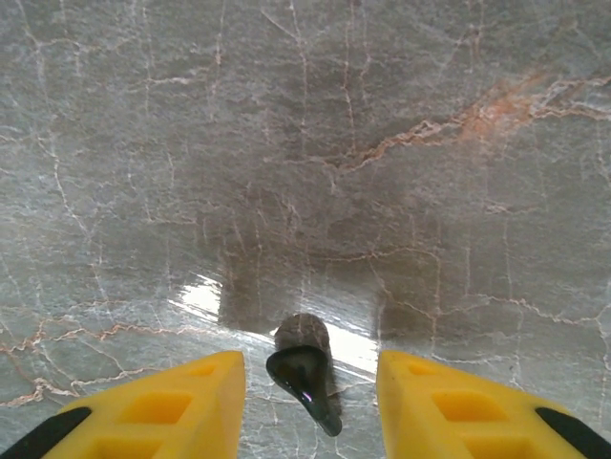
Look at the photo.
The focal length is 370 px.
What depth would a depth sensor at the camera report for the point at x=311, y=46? The point at x=311, y=46 sits about 0.081 meters away.
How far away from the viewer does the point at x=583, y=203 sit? Looks like 0.086 meters.
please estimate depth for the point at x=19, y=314 Around 0.110 meters.
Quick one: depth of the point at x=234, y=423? Roughly 0.084 meters.
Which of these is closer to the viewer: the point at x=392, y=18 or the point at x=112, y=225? Pretty sure it's the point at x=392, y=18.
